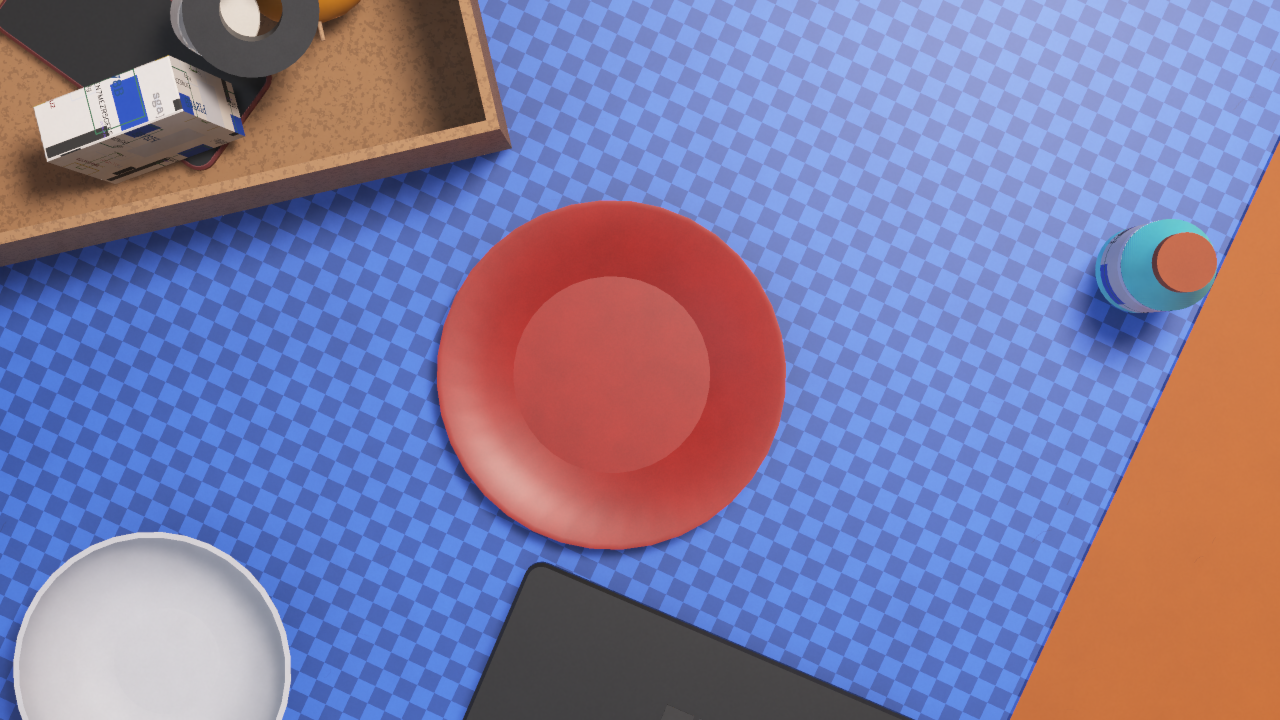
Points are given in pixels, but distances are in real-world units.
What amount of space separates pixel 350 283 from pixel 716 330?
202 millimetres

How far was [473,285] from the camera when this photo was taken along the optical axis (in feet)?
4.442

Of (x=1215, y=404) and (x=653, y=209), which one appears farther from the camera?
(x=1215, y=404)

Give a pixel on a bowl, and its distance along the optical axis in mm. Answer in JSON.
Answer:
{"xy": [152, 637], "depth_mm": 1366}

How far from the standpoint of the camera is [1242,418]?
2108 millimetres

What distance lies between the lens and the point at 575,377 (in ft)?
4.481

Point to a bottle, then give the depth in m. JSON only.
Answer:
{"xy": [1156, 267], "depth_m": 1.250}

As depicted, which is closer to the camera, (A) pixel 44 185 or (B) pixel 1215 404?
(A) pixel 44 185

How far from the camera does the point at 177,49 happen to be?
4.456 ft

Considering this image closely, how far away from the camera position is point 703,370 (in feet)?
4.481

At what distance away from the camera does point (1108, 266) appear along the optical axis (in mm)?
1331

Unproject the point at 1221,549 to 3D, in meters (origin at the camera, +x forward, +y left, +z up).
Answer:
(2.108, -0.491, -0.160)

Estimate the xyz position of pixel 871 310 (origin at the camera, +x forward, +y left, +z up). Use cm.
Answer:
(137.0, -12.7, 2.7)

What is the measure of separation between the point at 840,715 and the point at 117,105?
0.503m

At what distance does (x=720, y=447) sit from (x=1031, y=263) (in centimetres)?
19.9

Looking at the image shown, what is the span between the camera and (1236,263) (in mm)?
2108

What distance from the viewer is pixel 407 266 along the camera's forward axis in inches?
53.93

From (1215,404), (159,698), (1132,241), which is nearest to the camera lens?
(1132,241)

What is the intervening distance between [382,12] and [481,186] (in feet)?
0.358
